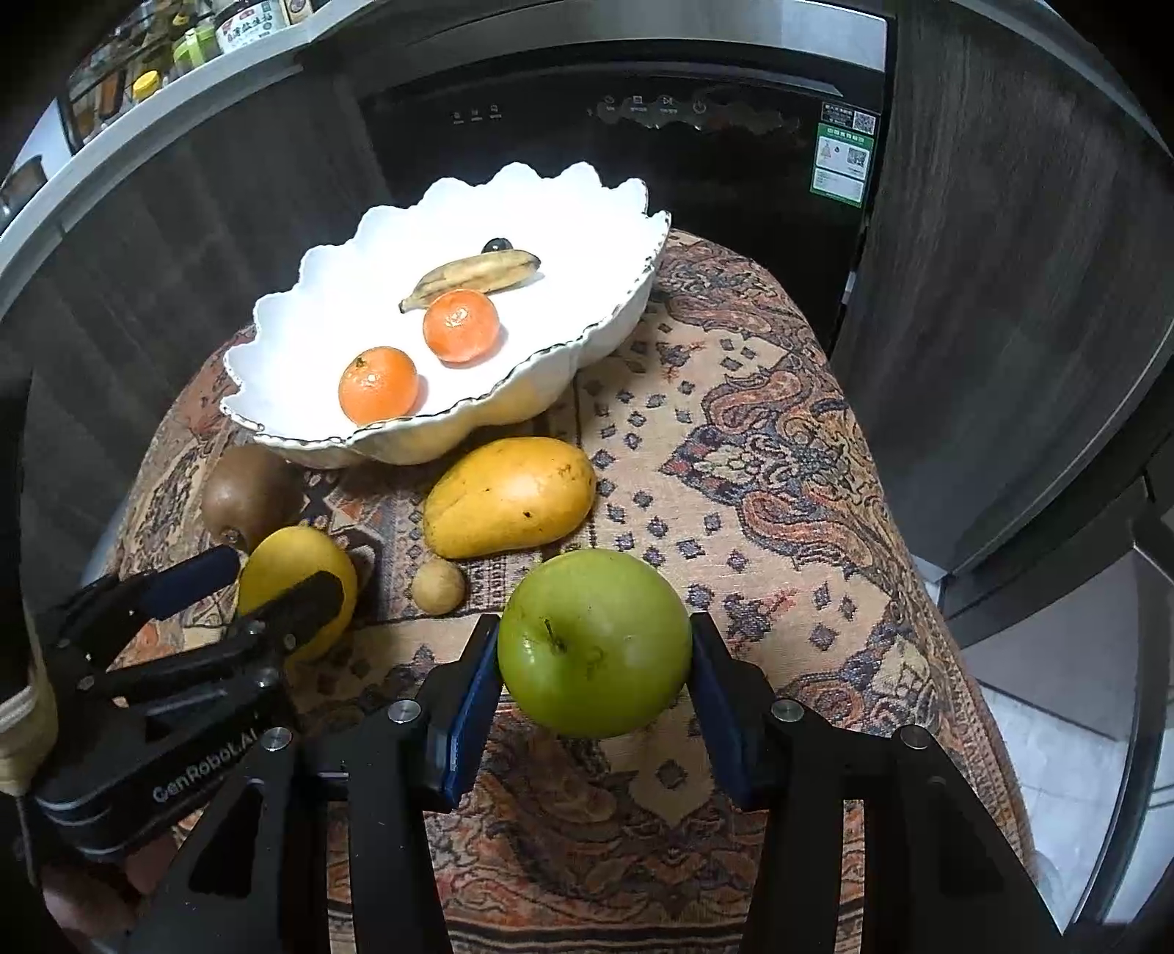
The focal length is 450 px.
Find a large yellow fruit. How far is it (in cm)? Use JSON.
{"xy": [515, 492], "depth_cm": 17.2}
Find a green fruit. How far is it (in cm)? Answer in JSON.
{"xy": [593, 637], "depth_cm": 9.2}
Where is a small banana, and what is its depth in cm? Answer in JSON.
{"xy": [491, 269], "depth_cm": 26.8}
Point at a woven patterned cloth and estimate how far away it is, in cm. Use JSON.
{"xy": [723, 442], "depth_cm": 20.9}
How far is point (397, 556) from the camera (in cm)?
20.2
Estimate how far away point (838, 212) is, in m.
0.28
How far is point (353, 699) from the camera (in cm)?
16.7
